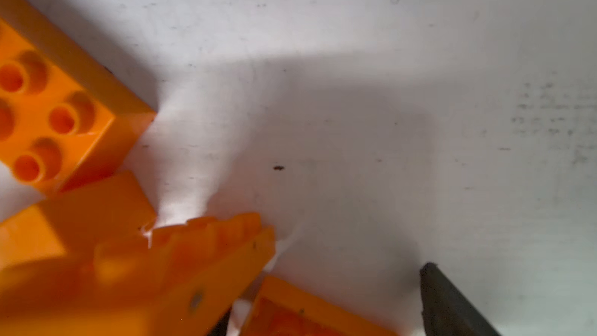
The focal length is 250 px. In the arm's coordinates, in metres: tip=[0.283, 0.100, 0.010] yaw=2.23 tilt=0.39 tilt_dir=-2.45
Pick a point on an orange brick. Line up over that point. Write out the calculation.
Orange brick: at (319, 332)
Spot straight below the gripper: (328, 272)
Error right in the image ≈ -0.002 m
Error up in the image ≈ -0.015 m
Image right, in the arm's axes = (cos(yaw), sin(yaw)) = (cos(2.23), sin(2.23)) = (-0.612, 0.790)
Image up, in the arm's axes = (-sin(yaw), cos(yaw)) = (-0.790, -0.612)
Move = error right × image right + error up × image up = -0.002 × (-0.612, 0.790) + (-0.015) × (-0.790, -0.612) = (0.013, 0.008) m
Goal = tip + move = (0.283, 0.100) + (0.013, 0.008) = (0.296, 0.108) m
Length of the move = √(0.013² + 0.008²) = 0.015 m
Lined up before the move (within 0.02 m)? 0.015 < 0.02, so yes
